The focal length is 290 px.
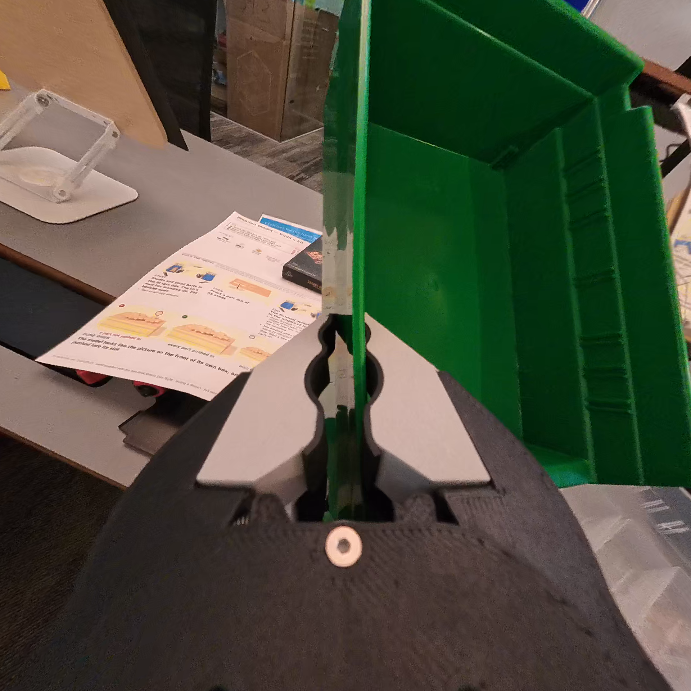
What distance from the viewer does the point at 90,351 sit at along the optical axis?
1.017 ft

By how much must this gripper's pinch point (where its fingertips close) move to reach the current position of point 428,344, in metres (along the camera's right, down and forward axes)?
(0.062, 0.015, 0.065)

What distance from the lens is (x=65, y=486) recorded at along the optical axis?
2.527ft

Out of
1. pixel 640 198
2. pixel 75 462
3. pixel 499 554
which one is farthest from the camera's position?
pixel 75 462

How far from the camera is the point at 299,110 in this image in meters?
2.997

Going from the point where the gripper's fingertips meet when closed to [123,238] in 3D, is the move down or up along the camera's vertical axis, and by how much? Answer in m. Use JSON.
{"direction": "up", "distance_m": 0.157}

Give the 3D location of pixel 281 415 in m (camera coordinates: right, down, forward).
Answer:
(-0.017, 0.019, 0.079)

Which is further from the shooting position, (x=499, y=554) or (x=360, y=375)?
(x=360, y=375)

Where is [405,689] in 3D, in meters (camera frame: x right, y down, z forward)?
(0.008, 0.043, 0.036)

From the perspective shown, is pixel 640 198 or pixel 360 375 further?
pixel 640 198

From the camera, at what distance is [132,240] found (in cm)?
47.1

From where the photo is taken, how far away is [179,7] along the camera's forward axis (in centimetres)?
81.2

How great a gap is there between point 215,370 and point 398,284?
216 mm

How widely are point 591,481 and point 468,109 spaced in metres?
0.279

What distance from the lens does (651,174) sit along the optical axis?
0.184m

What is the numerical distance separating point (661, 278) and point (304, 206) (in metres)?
0.683

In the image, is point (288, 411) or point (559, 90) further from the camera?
point (559, 90)

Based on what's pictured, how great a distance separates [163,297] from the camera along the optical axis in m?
0.382

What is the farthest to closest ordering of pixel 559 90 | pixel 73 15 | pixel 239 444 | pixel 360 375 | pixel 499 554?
pixel 73 15 → pixel 559 90 → pixel 360 375 → pixel 239 444 → pixel 499 554

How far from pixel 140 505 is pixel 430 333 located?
196 millimetres

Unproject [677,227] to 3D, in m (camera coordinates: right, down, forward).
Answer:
(0.532, -0.189, 0.465)

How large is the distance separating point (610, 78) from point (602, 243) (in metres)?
0.113

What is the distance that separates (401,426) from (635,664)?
1.95 inches

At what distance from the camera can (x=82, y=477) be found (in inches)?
31.26

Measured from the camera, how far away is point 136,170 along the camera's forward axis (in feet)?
1.987

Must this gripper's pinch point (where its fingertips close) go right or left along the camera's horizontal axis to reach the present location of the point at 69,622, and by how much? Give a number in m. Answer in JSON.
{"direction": "left", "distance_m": 0.042}

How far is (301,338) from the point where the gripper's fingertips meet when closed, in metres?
0.046
